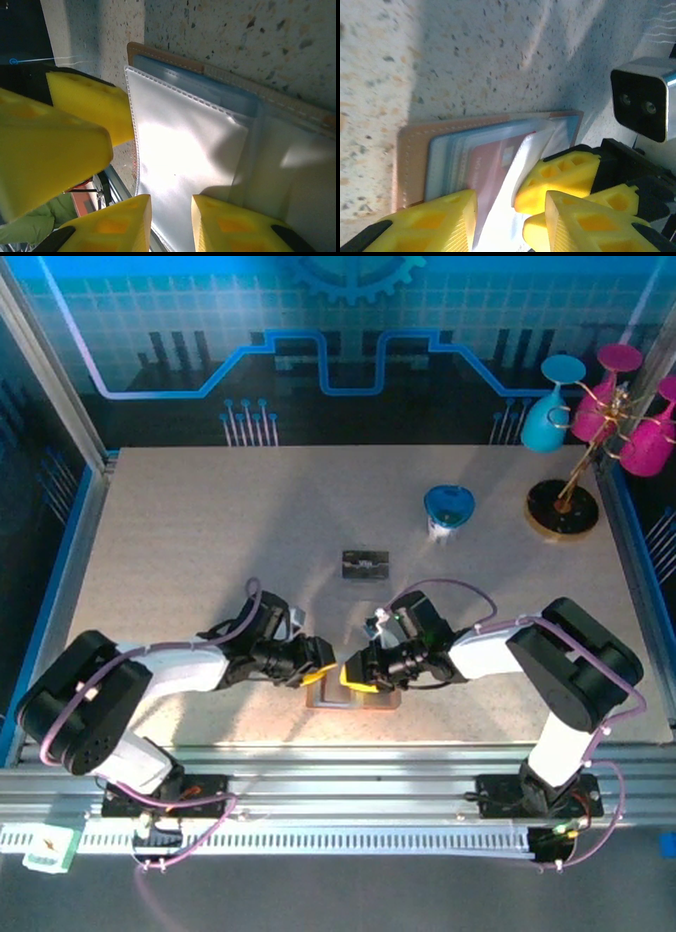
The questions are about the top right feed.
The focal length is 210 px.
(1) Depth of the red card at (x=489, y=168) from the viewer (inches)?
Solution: 4.2 inches
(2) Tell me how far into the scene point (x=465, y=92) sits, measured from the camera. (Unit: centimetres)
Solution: 8.7 centimetres
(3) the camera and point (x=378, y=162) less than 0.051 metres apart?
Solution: No
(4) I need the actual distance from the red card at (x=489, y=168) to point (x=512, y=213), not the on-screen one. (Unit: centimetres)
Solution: 5.5 centimetres
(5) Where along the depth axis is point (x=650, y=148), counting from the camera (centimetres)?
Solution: 14.8 centimetres
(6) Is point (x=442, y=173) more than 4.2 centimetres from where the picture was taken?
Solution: Yes
